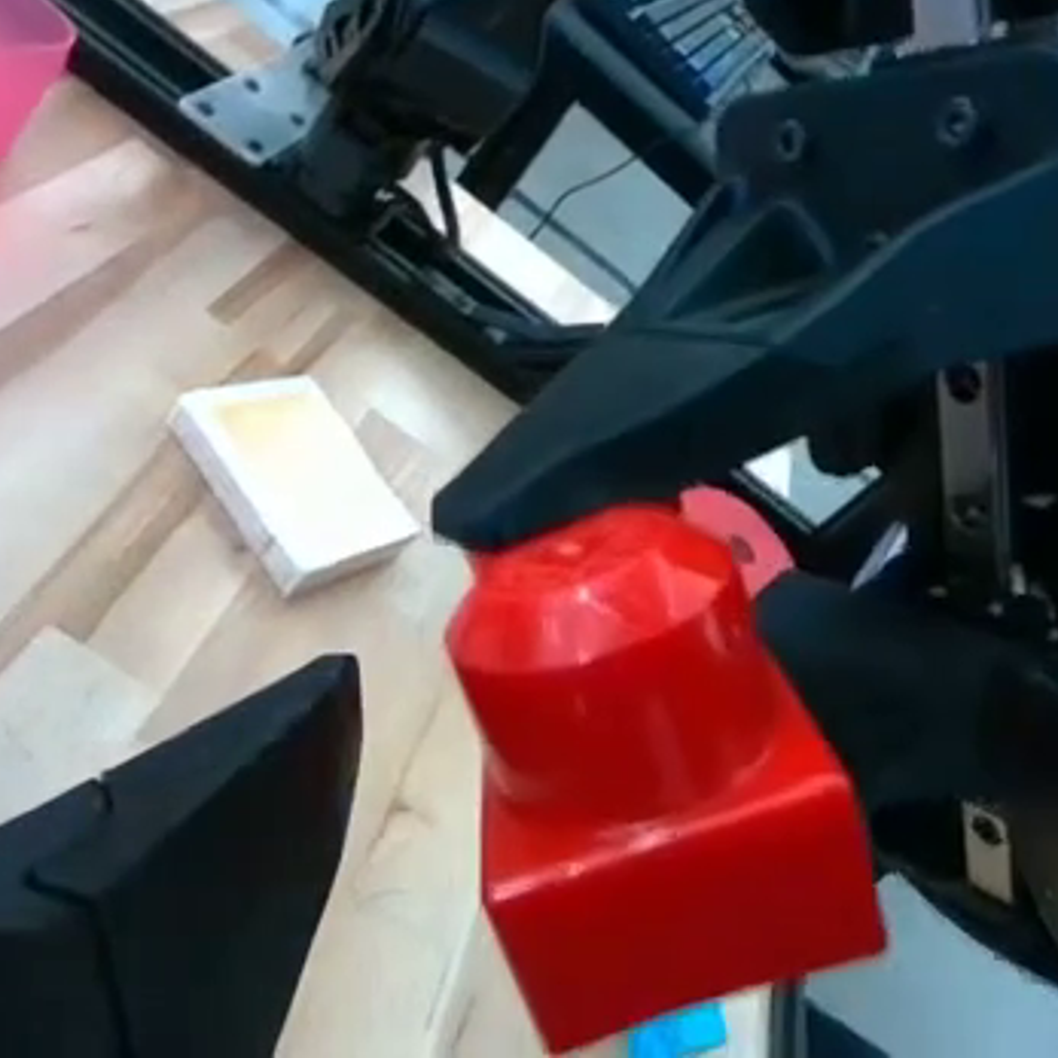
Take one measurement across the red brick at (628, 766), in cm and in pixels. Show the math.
Physical size ≈ 2.9 cm
Edge pixels: (482, 812), (805, 711)
Apparent size = √((805 − 482)² + (812 − 711)²) = 338 px
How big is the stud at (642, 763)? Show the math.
Physical size ≈ 4.1 cm
Edge pixels: (568, 525), (716, 996)
Apparent size = √((716 − 568)² + (996 − 525)²) = 494 px
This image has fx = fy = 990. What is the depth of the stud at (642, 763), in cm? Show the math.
Depth = focal length × physical size / apparent size = 990 × 4.1 / 494 = 8.2 cm
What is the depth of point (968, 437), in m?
0.140
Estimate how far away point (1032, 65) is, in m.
0.102
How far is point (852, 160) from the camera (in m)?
0.122
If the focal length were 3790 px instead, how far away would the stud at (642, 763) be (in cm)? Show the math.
Depth = focal length × physical size / apparent size = 3790 × 4.1 / 494 = 31.5 cm
